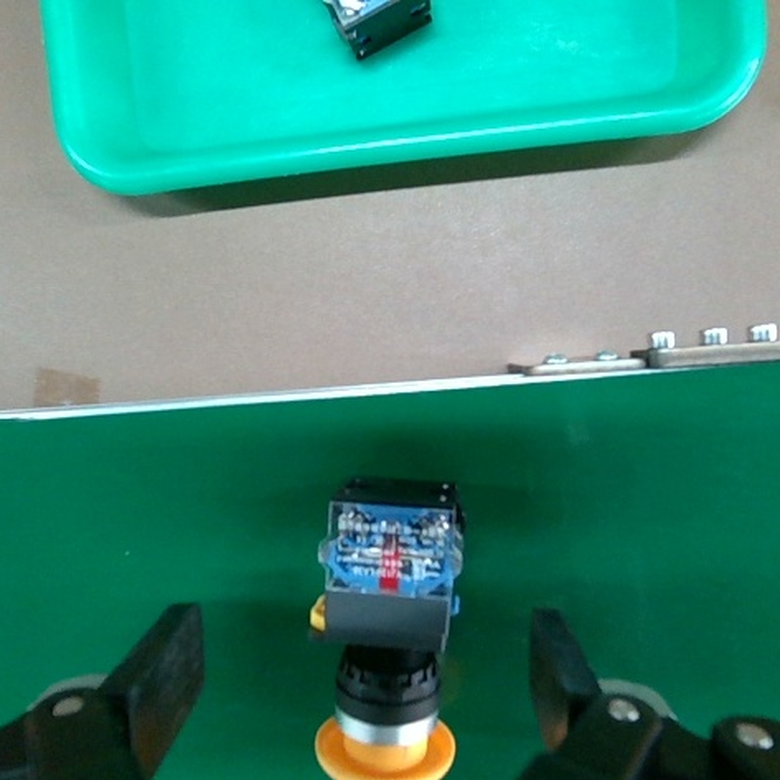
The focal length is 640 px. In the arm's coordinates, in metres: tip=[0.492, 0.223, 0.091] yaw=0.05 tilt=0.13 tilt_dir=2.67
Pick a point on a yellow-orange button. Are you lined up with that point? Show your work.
Yellow-orange button: pixel (386, 762)
Spot straight below the gripper: (371, 631)
Gap right in the image: about 0.006 m
Gap up in the image: about -0.026 m
Image right, in the arm's axes = (cos(yaw), sin(yaw)) = (cos(0.05), sin(0.05)) = (0.999, 0.050)
Image up, in the arm's axes = (-sin(yaw), cos(yaw)) = (-0.050, 0.999)
Move = gap right * image right + gap up * image up = 0.006 * (0.999, 0.050) + (-0.026) * (-0.050, 0.999) = (0.007, -0.026) m
Goal = tip + move = (0.492, 0.223) + (0.007, -0.026) = (0.499, 0.197) m
Length of the move = sqrt(0.007^2 + (-0.026)^2) = 0.027 m
Lined up (within 0.02 m)? 0.027 >= 0.02, so no
